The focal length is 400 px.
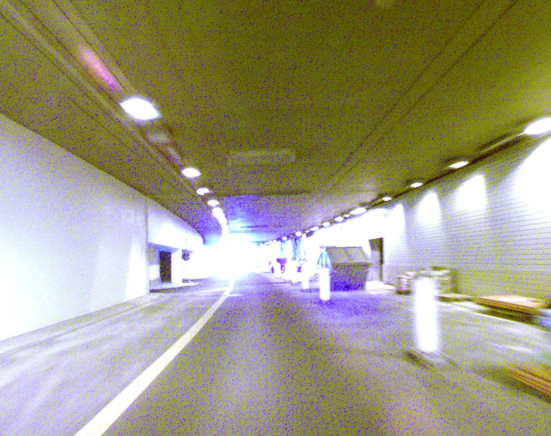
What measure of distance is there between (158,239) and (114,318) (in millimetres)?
8286

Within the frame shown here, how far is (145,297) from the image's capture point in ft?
54.0

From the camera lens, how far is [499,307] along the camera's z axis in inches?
367

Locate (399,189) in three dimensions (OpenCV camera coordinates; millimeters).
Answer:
(5254, -1140, 17415)

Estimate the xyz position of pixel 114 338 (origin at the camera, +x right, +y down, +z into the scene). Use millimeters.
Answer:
(-3589, 2673, 8441)

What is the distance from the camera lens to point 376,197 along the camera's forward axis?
19857 millimetres

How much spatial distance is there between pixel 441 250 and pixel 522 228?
4.65m

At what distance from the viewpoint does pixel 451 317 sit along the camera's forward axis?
10225 mm

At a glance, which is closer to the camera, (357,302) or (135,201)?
(357,302)

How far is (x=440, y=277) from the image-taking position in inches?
532

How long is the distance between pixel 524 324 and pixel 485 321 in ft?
3.58

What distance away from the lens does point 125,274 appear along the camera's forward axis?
1414 cm

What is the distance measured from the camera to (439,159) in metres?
12.2

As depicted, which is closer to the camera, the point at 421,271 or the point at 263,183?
the point at 263,183

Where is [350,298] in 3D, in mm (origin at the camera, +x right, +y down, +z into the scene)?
(2899, 3164, 15447)

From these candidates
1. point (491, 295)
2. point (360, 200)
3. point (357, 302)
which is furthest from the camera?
point (360, 200)

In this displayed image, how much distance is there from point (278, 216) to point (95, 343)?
19762 mm

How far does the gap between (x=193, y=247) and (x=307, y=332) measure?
24703 mm

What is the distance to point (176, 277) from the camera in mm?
26183

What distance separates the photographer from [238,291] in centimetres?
2011

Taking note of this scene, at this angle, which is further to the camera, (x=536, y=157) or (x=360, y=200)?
(x=360, y=200)

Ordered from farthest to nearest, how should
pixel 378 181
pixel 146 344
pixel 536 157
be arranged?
pixel 378 181
pixel 536 157
pixel 146 344

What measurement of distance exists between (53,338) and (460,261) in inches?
489
